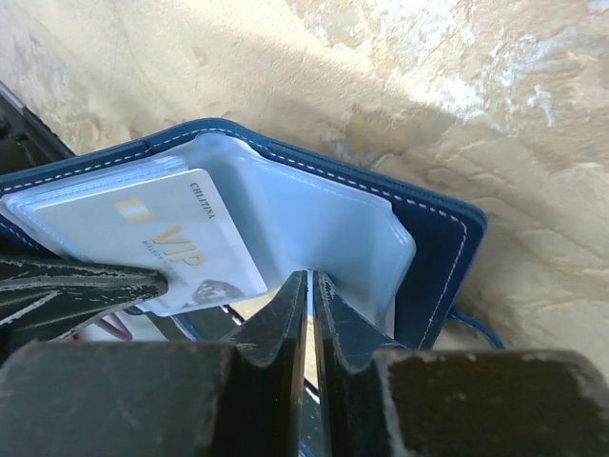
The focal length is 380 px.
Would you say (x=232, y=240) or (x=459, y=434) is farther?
(x=232, y=240)

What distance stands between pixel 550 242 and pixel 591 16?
0.05m

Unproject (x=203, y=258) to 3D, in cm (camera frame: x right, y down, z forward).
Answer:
(-4.2, 0.9, 14.4)

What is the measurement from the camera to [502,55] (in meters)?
0.09

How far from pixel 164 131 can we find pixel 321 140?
5.5 cm

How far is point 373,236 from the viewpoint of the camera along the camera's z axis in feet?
0.35

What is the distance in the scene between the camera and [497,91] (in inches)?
3.69

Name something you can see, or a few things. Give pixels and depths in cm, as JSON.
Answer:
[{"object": "card holder", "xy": [438, 248], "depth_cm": 10.2}, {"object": "silvery grey credit card", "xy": [162, 238], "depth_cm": 13.0}]

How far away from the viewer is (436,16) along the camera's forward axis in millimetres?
96

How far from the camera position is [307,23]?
121 mm

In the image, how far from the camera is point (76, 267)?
13.0 cm

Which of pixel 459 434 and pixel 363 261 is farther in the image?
pixel 363 261

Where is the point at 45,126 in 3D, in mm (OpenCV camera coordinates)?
(-247, -100, 342)

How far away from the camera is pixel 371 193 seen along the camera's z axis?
103 mm

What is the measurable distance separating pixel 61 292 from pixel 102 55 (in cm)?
15.4

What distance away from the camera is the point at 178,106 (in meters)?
0.19

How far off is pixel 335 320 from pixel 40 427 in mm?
68
